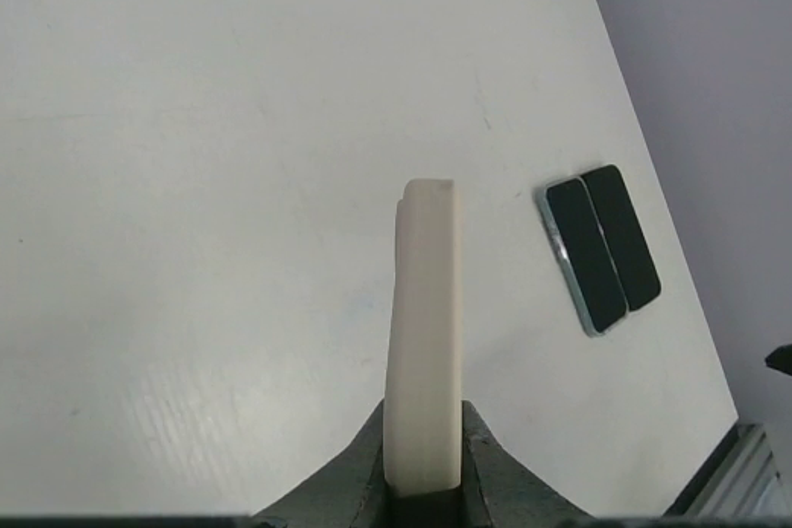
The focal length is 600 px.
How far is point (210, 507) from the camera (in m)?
0.310
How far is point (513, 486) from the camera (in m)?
0.090
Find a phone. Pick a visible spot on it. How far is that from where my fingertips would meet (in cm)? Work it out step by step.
Where the fingertips would meet: pixel (426, 411), depth ≈ 14.9 cm
Phone: pixel (570, 219), depth ≈ 56.8 cm
Forward = object depth - fingertip depth = 56.8 - 14.9 = 41.9 cm
Right of the fingertips ≈ 13.2 cm
Down from the fingertips ≈ -13.4 cm
Total distance = √(forward² + right² + down²) = √(41.9² + 13.2² + (-13.4)²) = 45.9 cm
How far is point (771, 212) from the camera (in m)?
0.706
